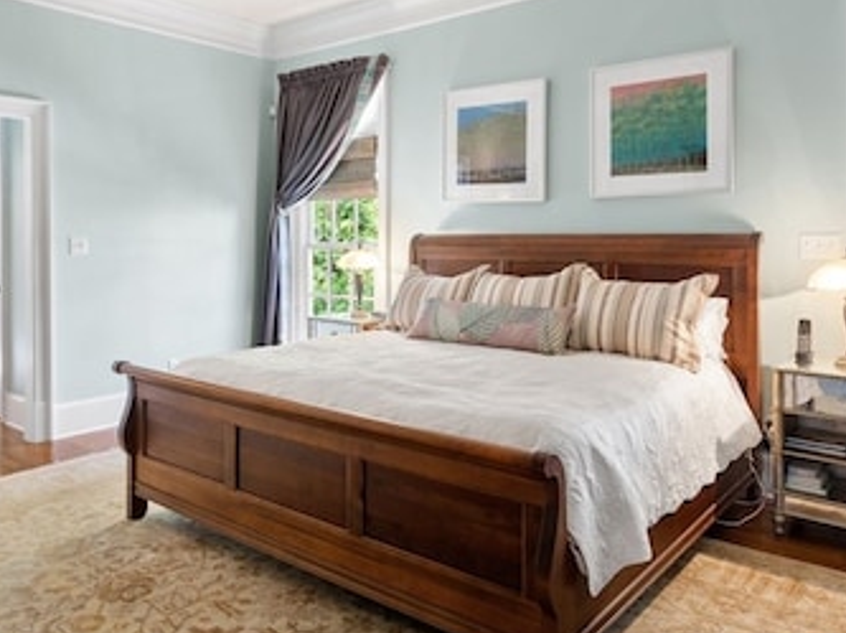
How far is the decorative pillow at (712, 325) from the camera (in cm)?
345.9
